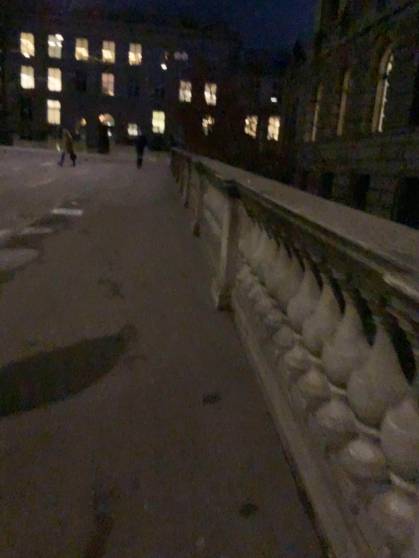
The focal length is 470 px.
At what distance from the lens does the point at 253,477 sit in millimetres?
1889

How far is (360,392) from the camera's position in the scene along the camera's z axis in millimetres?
1518

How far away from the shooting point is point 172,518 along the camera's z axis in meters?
1.65

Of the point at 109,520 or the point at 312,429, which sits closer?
the point at 109,520

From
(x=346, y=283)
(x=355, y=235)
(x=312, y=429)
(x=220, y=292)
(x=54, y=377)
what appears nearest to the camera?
(x=355, y=235)

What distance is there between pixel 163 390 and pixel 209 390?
0.25m

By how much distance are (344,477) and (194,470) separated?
640 millimetres

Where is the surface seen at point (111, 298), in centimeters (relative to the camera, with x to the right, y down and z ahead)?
(-82, 22, 392)

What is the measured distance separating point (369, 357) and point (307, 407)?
0.52 m

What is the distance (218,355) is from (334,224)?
5.56 feet

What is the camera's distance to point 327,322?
1.87 meters

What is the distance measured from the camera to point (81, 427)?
2.17m

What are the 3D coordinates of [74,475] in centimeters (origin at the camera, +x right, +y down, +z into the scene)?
(-53, 80, 185)

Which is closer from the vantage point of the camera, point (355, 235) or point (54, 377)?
point (355, 235)

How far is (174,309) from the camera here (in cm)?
376

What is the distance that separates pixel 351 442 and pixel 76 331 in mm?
2161

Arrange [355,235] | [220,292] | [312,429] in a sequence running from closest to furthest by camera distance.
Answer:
[355,235] < [312,429] < [220,292]

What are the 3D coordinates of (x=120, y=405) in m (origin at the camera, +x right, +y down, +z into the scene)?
(-0.45, 0.67, 2.37)

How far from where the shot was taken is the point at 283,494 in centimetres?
179

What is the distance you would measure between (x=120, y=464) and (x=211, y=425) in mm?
497

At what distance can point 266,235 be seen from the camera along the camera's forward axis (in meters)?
2.98

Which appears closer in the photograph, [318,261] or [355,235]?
[355,235]

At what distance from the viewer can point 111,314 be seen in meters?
3.60
